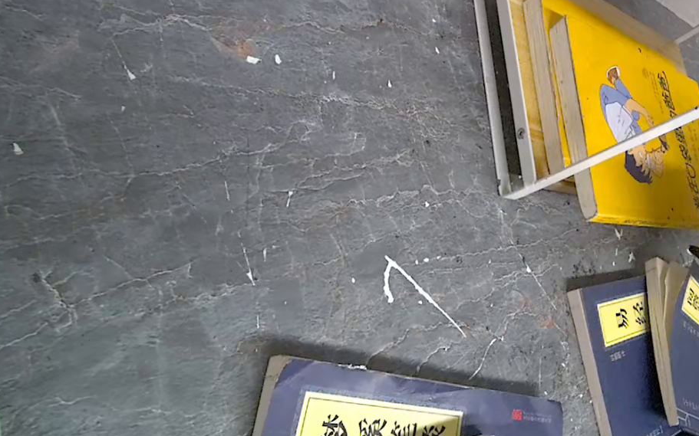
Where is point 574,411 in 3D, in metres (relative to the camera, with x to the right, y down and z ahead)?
(0.156, 0.127, 0.338)

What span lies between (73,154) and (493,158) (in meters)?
0.244

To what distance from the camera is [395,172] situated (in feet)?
1.063

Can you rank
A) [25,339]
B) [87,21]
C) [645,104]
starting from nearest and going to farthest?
[25,339]
[87,21]
[645,104]

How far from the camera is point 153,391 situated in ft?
0.797

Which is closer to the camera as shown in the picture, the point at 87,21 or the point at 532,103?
the point at 87,21

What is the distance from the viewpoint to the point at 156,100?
276 mm

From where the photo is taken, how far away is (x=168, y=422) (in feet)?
0.795

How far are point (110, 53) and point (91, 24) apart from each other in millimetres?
14

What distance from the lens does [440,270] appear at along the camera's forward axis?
31.9 cm

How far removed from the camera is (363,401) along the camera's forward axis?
0.261 meters

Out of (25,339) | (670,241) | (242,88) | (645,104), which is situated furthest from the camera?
(670,241)

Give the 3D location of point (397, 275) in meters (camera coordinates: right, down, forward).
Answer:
(0.031, 0.031, 0.305)

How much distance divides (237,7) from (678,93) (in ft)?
1.211

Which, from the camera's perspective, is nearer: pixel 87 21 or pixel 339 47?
pixel 87 21

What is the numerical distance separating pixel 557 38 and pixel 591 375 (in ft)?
0.761

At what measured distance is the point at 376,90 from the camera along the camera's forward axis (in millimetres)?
336

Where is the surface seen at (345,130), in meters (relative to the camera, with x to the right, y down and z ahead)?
(0.001, -0.049, 0.317)

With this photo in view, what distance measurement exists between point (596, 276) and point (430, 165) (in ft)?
0.565

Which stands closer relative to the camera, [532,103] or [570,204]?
[532,103]

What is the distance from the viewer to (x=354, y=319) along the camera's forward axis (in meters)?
0.286

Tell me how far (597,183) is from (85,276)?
27.6 centimetres

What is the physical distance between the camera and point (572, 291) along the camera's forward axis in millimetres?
362
